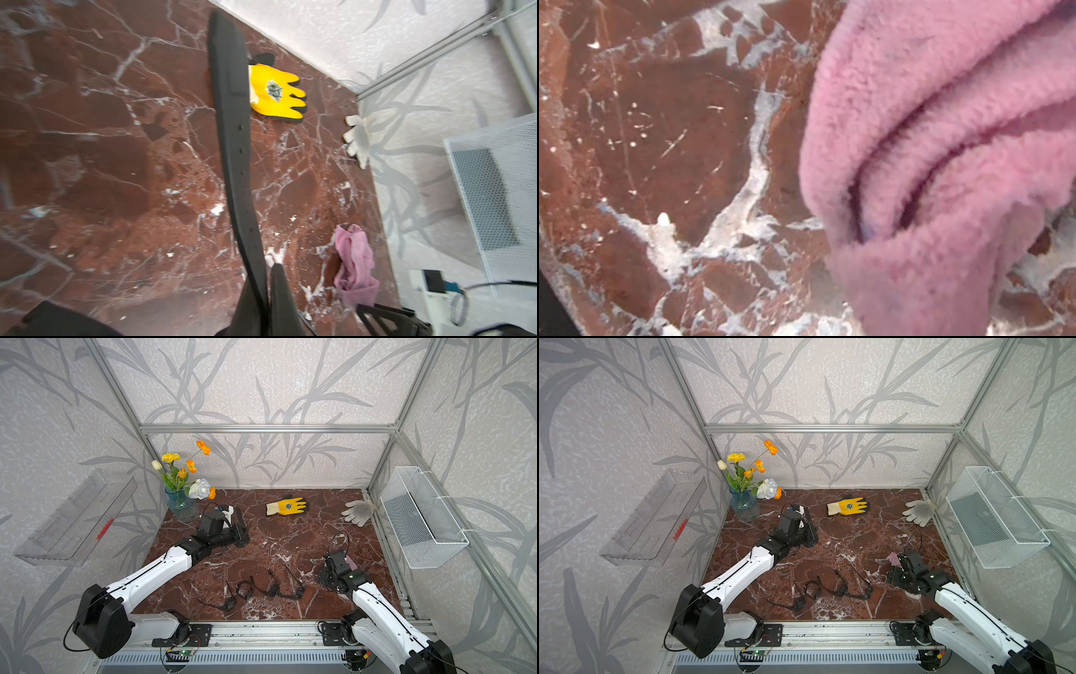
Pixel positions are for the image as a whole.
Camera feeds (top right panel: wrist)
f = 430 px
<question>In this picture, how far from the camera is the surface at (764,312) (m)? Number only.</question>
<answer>0.167</answer>
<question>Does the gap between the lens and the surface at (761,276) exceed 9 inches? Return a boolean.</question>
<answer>False</answer>
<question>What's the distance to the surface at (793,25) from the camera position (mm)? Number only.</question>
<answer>147</answer>
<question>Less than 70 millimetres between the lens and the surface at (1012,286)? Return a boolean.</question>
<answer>False</answer>
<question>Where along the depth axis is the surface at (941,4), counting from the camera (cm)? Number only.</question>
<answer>8.8</answer>
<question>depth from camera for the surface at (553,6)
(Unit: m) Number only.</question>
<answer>0.189</answer>
